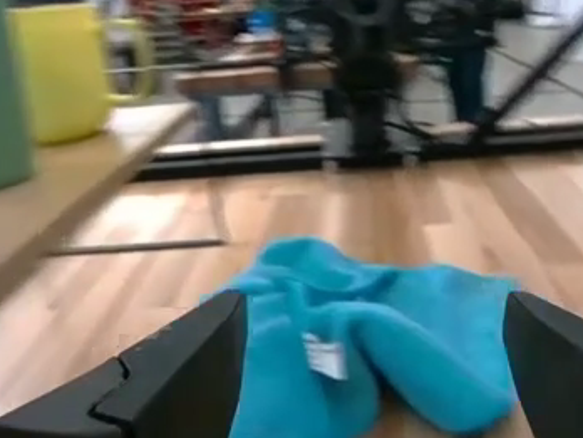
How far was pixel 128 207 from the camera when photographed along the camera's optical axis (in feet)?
2.281

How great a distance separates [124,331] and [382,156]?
16.35 inches

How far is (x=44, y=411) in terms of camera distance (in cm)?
6.1

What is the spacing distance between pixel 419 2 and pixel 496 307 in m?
0.313

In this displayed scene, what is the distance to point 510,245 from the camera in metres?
0.487

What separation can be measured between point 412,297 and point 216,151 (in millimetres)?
487

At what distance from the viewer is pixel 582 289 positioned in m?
0.410

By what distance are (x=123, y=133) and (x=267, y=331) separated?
0.193 m

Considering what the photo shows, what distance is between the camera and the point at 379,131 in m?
0.730

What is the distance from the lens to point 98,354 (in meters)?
0.410

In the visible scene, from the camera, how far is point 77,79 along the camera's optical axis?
1.299ft

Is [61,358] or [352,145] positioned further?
[352,145]

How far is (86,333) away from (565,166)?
573mm

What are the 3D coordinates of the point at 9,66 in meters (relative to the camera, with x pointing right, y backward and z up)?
(-0.154, -0.310, 0.084)

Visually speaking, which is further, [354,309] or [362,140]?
[362,140]

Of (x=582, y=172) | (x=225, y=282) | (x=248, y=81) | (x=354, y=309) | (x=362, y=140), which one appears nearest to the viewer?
(x=354, y=309)

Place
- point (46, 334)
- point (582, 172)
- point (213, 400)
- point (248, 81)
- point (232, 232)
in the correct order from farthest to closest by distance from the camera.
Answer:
point (248, 81)
point (582, 172)
point (232, 232)
point (46, 334)
point (213, 400)

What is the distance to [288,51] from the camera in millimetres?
1783

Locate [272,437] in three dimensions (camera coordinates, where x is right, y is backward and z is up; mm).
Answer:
(-10, -295, -118)

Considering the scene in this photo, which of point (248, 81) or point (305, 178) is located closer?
point (305, 178)

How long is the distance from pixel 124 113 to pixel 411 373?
33.8 centimetres

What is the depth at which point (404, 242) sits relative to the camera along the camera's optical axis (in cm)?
51.9

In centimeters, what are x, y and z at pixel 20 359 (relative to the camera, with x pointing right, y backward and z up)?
(-19.9, -41.6, -10.4)
